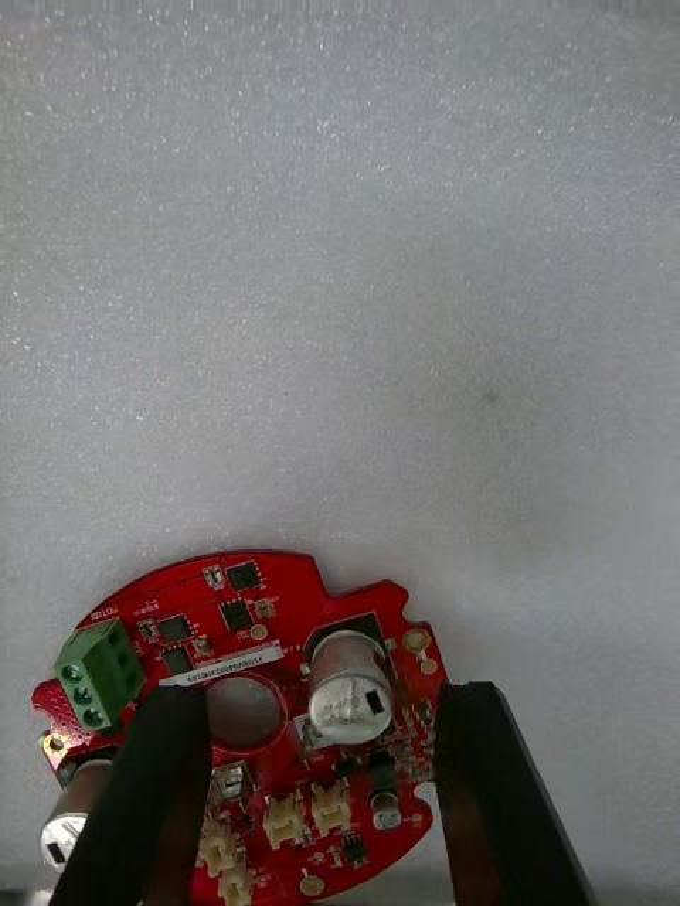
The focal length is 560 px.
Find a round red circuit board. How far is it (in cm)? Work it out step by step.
Location: (261, 617)
Edges: (112, 596), (428, 826)
Size in pixels = √((428 − 112)² + (826 − 596)²) = 391 px
Actual size ≈ 9.0 cm
Depth = focal length × actual size ÷ size in pixels = 560 × 9.0 ÷ 391 = 12.9 cm
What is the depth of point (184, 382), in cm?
10.5
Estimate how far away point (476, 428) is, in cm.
11.3
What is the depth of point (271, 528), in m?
0.12
